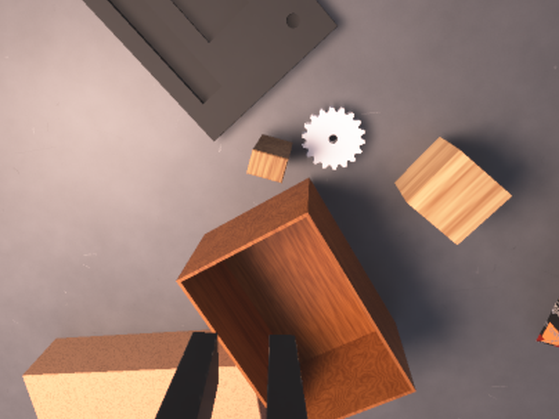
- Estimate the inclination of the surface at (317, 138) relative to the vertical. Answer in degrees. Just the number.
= 90
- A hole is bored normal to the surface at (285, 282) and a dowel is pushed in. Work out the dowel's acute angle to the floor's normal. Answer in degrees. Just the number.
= 0
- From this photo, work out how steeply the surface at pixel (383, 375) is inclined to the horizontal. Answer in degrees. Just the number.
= 90
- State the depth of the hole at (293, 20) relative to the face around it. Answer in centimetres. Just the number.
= 0.5
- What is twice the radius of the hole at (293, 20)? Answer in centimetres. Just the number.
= 1.1
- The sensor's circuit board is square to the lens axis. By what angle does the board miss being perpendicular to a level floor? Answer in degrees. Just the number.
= 70
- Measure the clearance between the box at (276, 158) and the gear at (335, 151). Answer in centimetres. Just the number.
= 0.8
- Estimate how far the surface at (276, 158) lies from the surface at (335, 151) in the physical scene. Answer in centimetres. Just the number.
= 6.8
